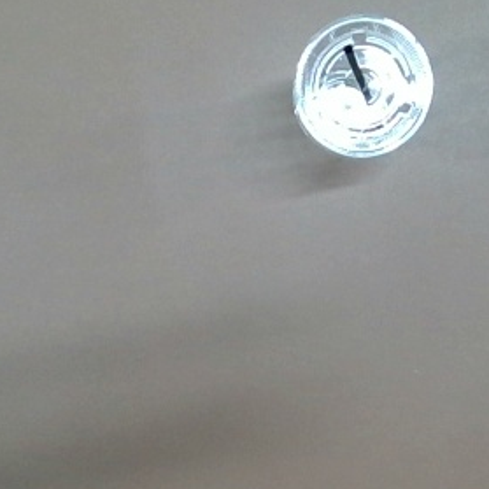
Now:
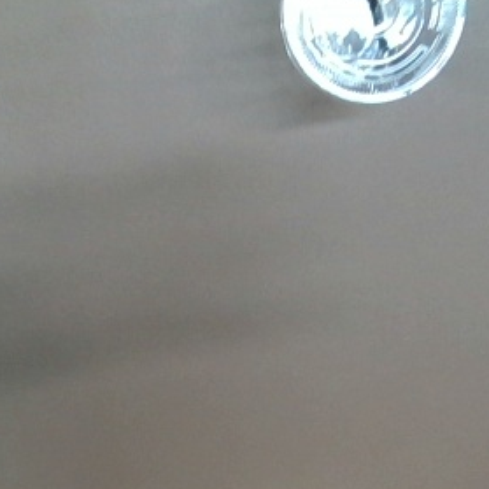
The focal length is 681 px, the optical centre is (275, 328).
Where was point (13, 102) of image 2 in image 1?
[84, 182]
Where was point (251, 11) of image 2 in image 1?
[272, 104]
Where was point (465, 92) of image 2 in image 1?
[448, 159]
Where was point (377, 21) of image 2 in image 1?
[367, 99]
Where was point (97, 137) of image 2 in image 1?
[150, 207]
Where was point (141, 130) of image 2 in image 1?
[185, 200]
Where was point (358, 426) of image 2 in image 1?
[377, 454]
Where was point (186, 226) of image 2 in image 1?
[222, 278]
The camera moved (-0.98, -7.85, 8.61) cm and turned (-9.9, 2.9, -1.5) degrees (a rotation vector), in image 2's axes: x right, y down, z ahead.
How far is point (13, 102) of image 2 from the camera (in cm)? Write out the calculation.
Same point in image 1: (84, 182)
Lens distortion: small
With the camera's turn undone = (84, 182) rotated by (9.9, -2.9, 1.5) degrees = (40, 43)
Disparity in y = 43 − 102 = -59 px
Pixels from centre = 43 − 328 = -285 px
Depth = (focal length × move down − pixels from centre × move ahead) / disparity = (681 × (-7.85) − (-285) × 8.61) / (-59) = (-5345.85 − (-2453.85)) / (-59) = -2892 / (-59) = 49.0 cm
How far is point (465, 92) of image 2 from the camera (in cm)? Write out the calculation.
Same point in image 1: (448, 159)
Lens distortion: small
With the camera's turn undone = (448, 159) rotated by (9.9, -2.9, 1.5) degrees = (427, 35)
Disparity in y = 35 − 92 = -57 px
Pixels from centre = 35 − 328 = -293 px
Depth = (focal length × move down − pixels from centre × move ahead) / disparity = (681 × (-7.85) − (-293) × 8.61) / (-57) = (-5345.85 − (-2522.73)) / (-57) = -2823.12 / (-57) = 49.5 cm
